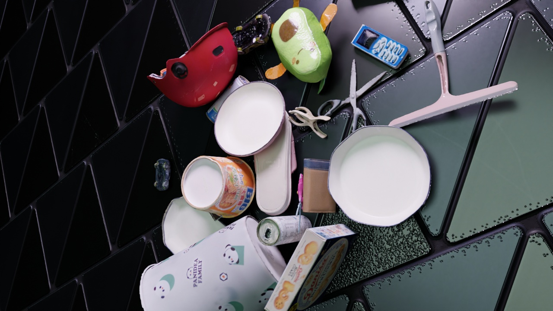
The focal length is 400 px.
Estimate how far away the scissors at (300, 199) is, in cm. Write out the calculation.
Edge pixels: (301, 173), (298, 231)
True size across the line of sight ≈ 12.5 cm
Apparent size = sqrt((301 - 298)^2 + (231 - 173)^2) = 58 px
Depth = focal length * true size / apparent size = 400 * 12.5 / 58 = 86.2 cm
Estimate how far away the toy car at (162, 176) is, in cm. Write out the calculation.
Edge pixels: (162, 158), (162, 191)
True size across the line of sight ≈ 9.3 cm
Apparent size = 191 - 158 = 33 px
Depth = focal length * true size / apparent size = 400 * 9.3 / 33 = 112.7 cm
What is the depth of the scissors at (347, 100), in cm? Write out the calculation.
Edge pixels: (380, 73), (352, 131)
True size across the line of sight ≈ 14.0 cm
Apparent size = sqrt((380 - 352)^2 + (131 - 73)^2) = 64 px
Depth = focal length * true size / apparent size = 400 * 14.0 / 64 = 87.5 cm
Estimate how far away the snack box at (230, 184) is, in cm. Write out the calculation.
Edge pixels: (230, 156), (230, 218)
True size across the line of sight ≈ 15.6 cm
Apparent size = 218 - 156 = 62 px
Depth = focal length * true size / apparent size = 400 * 15.6 / 62 = 100.6 cm
